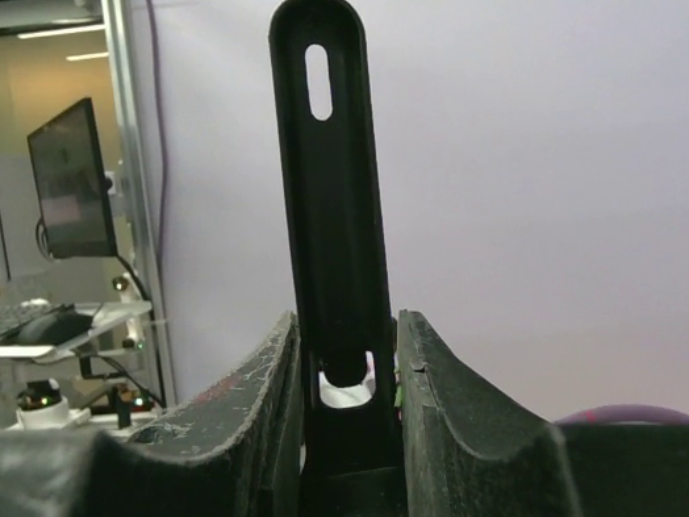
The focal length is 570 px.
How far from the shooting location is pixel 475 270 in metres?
0.860

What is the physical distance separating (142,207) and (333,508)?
0.830 metres

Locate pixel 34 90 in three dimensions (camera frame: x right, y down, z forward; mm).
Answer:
(-1732, -945, 3235)

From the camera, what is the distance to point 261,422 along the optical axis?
81 mm

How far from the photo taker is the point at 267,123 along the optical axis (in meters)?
0.867

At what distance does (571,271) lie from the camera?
844mm

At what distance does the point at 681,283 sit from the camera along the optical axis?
2.720 feet

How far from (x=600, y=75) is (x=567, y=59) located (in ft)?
0.176

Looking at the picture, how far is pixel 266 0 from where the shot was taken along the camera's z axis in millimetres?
845

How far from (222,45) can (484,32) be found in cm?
39.3

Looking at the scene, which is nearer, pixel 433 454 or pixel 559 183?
pixel 433 454

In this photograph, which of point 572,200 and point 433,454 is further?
point 572,200

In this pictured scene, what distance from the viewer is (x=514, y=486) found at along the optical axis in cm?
4.5

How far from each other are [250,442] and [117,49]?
0.913 meters

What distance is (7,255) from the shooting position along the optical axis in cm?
286.9

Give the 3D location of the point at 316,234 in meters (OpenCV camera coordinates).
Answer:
(-0.006, -0.005, 0.125)

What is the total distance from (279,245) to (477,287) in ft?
1.023

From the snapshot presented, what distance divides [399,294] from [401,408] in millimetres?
749

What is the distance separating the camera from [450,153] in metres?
0.843

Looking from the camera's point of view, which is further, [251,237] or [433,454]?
[251,237]

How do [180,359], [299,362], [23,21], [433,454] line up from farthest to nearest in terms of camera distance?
[23,21]
[180,359]
[299,362]
[433,454]

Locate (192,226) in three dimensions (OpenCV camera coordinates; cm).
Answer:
(-23.5, -5.0, 89.9)

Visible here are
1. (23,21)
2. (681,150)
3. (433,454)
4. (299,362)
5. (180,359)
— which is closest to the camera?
(433,454)
